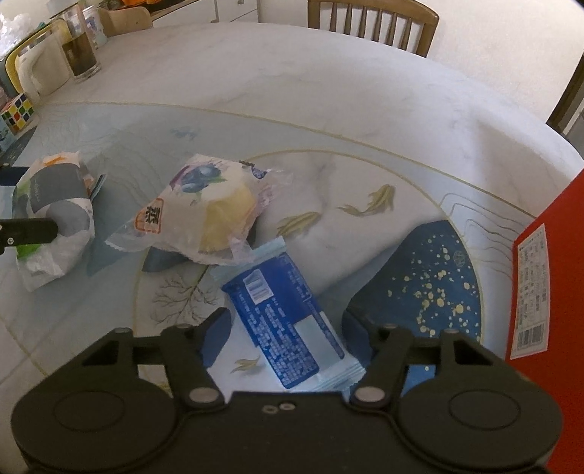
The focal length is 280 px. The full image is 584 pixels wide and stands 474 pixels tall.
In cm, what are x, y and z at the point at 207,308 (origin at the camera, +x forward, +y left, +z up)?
(15.4, 4.9, -4.1)

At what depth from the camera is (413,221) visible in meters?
0.188

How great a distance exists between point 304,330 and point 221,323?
0.044m

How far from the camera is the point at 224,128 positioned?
235 mm

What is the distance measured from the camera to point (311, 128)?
0.235m

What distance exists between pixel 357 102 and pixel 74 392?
0.302m

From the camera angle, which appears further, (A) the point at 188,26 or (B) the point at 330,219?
(A) the point at 188,26

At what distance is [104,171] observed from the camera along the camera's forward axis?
0.212m

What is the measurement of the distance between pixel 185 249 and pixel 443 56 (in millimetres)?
1029

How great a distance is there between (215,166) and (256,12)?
3.315 feet

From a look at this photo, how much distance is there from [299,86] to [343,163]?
123 mm

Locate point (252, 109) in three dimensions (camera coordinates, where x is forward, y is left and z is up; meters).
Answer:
(0.249, 0.038, 0.122)

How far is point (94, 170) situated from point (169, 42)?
30.8 centimetres

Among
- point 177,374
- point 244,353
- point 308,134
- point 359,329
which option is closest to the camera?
point 177,374

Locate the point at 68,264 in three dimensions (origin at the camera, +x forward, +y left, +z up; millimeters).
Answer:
(151, 157, -17)

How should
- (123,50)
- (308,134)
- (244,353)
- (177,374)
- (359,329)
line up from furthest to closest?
1. (123,50)
2. (308,134)
3. (244,353)
4. (359,329)
5. (177,374)

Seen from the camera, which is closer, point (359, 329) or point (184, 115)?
point (359, 329)

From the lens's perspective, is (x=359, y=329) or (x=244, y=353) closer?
(x=359, y=329)

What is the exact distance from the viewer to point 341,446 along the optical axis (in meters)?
0.041

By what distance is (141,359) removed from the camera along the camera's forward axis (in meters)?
0.076

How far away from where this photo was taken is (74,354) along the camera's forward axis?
13.3 cm

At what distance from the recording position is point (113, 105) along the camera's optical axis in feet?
0.885

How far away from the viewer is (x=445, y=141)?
23.9 centimetres
